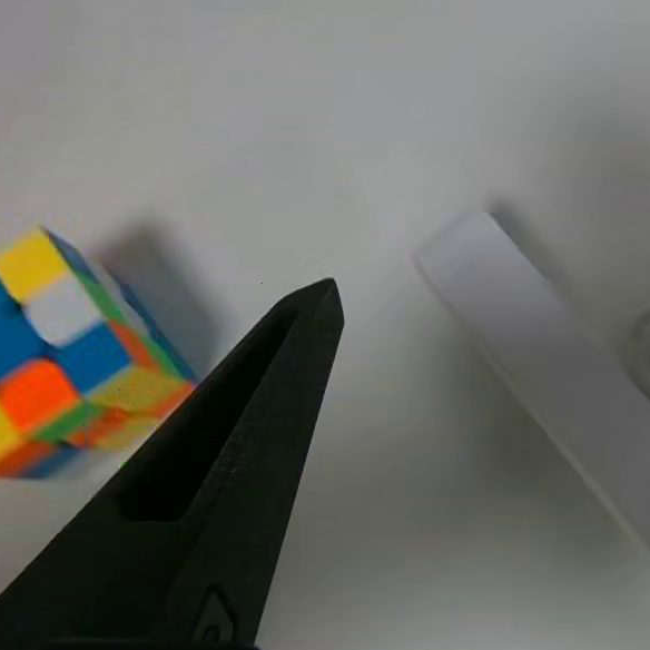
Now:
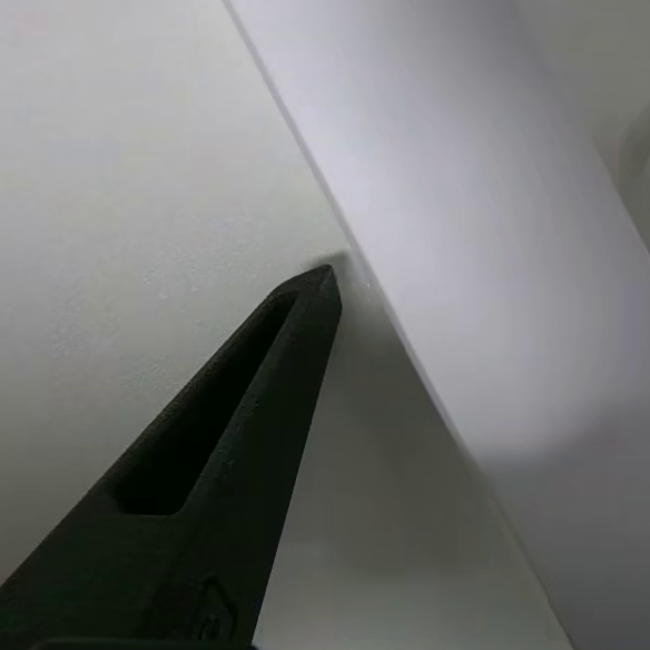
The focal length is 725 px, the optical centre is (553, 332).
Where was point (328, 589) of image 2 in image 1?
[524, 548]
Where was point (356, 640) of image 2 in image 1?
[540, 574]
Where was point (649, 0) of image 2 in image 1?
[637, 254]
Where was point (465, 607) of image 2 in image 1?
[591, 552]
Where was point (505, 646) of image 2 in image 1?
[613, 571]
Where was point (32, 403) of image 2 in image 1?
[382, 471]
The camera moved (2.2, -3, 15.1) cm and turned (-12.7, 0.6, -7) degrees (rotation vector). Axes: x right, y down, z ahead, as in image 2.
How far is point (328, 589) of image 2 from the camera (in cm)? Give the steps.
In image 1: (524, 548)
Lens distortion: small
With the camera's turn undone = (524, 548) rotated by (12.7, -0.6, 7) degrees = (502, 376)
Disparity in y = 376 - 589 = -213 px
Pixels from centre = 376 - 332 = 44 px
Depth = (focal length * move down - pixels from centre * move ahead) / disparity = (725 * (-3) - 44 * 15.1) / (-213) = (-2175 - 664.4) / (-213) = -2839.4 / (-213) = 13.3 cm
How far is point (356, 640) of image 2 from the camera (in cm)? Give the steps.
In image 1: (540, 574)
Lens distortion: small
With the camera's turn undone = (540, 574) rotated by (12.7, -0.6, 7) degrees = (515, 402)
Disparity in y = 402 - 640 = -238 px
Pixels from centre = 402 - 332 = 70 px
Depth = (focal length * move down - pixels from centre * move ahead) / disparity = (725 * (-3) - 70 * 15.1) / (-238) = (-2175 - 1057) / (-238) = -3232 / (-238) = 13.6 cm
